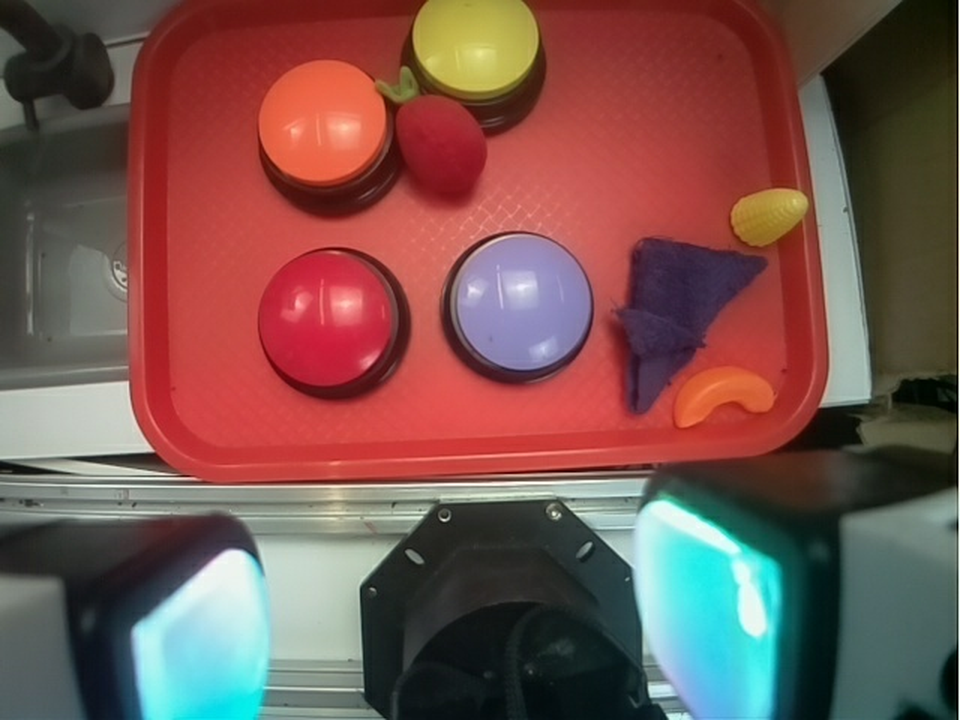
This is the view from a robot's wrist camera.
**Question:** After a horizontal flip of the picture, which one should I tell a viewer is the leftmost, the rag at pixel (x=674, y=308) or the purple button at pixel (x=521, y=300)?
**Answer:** the rag

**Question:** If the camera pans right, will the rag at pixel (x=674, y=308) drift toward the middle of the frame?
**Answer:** yes

